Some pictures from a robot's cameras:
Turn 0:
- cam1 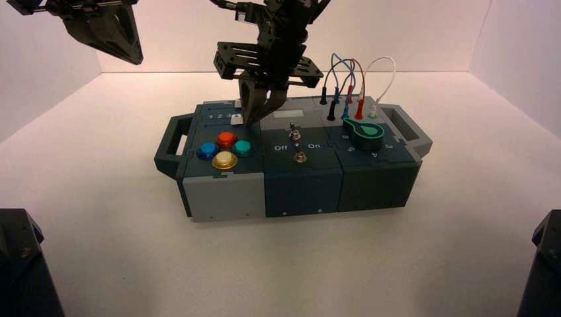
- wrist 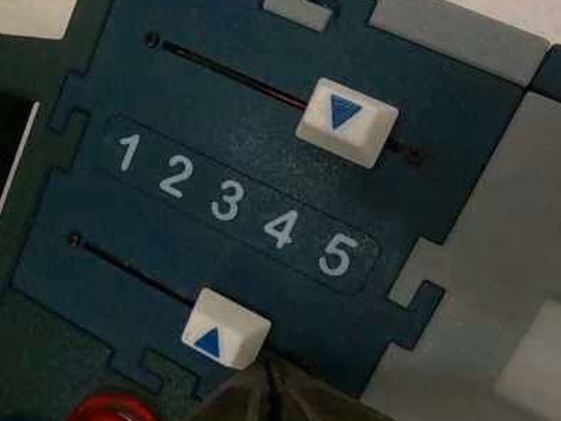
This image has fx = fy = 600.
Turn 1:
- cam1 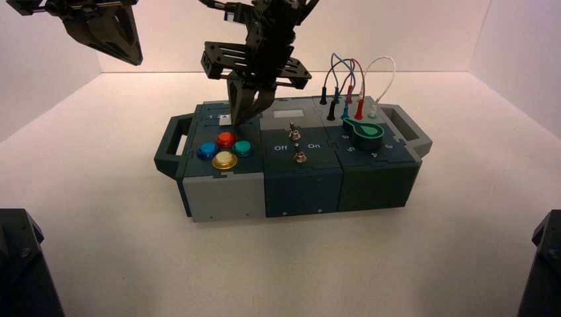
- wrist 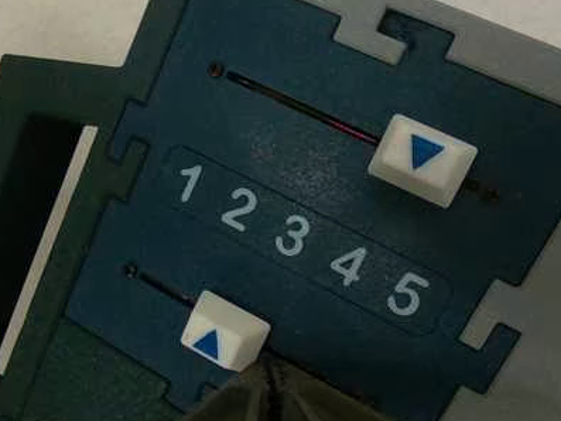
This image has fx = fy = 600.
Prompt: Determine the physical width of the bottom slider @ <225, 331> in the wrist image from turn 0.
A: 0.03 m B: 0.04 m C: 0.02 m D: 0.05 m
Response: C: 0.02 m

